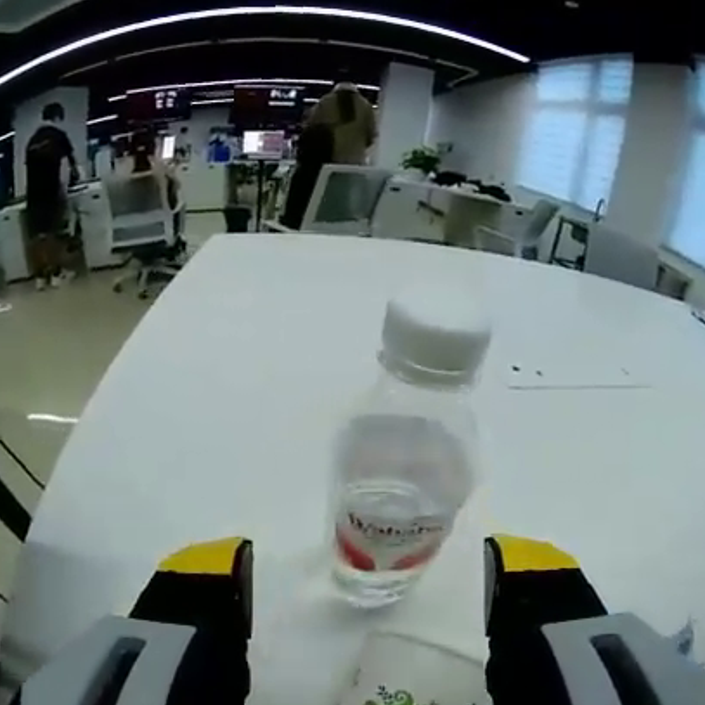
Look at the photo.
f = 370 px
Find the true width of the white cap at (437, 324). Around 0.030m across.
